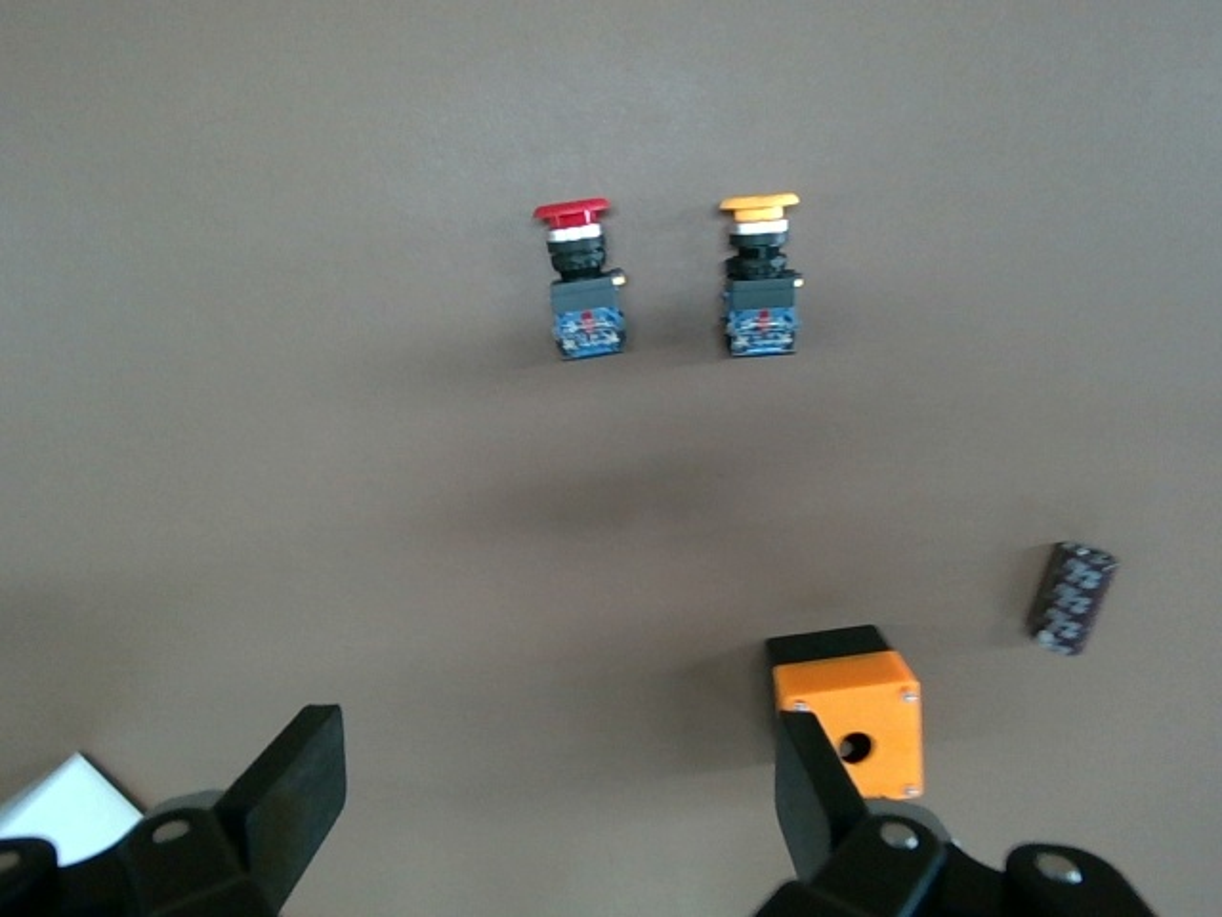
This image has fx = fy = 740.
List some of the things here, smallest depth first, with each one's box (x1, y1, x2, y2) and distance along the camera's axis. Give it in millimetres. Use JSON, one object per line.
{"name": "orange block", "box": [773, 650, 924, 799], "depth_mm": 405}
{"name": "black patterned cylinder", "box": [1029, 543, 1119, 655], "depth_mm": 433}
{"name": "white block", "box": [0, 755, 141, 865], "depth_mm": 460}

